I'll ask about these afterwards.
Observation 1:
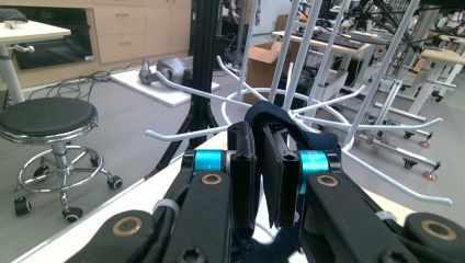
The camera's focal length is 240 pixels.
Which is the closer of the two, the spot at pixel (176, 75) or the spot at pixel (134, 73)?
spot at pixel (176, 75)
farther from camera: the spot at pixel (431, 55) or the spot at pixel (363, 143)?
spot at pixel (431, 55)
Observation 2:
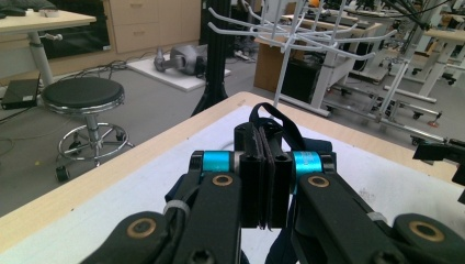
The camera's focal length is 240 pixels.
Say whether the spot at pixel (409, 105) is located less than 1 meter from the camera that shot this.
No
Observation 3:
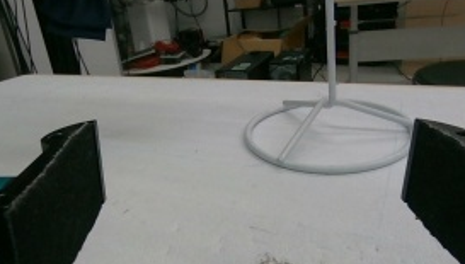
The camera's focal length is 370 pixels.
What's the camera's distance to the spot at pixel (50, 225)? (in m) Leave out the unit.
0.07
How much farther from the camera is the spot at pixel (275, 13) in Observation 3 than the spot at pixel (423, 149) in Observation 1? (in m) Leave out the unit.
1.23
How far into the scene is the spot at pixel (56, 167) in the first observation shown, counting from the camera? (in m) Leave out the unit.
1.05
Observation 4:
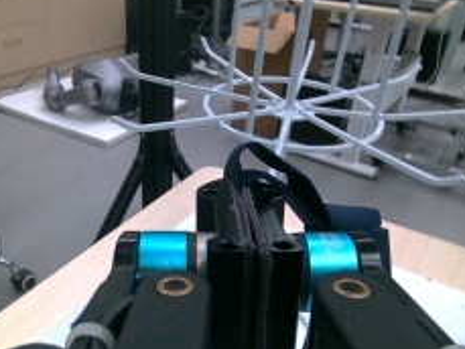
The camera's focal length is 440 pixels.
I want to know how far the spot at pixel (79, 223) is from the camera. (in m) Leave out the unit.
1.54
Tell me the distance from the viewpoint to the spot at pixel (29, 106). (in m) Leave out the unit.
2.40
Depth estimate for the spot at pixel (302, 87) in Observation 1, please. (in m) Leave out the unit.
1.96
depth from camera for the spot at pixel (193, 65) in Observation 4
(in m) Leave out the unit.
3.25
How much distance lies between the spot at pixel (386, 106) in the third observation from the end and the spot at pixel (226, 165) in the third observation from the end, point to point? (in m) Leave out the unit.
2.10
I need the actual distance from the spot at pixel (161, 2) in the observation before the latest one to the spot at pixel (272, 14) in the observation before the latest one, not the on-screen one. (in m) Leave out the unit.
0.96
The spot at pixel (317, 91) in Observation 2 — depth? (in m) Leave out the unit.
2.01
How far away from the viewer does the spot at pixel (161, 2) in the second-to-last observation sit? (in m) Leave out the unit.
3.15
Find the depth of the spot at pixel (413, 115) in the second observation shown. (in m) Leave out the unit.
2.11
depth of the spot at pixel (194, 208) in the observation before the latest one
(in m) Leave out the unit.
0.23
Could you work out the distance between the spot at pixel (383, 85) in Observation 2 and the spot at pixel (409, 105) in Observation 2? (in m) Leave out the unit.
0.72
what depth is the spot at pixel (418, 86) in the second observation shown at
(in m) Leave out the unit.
2.86
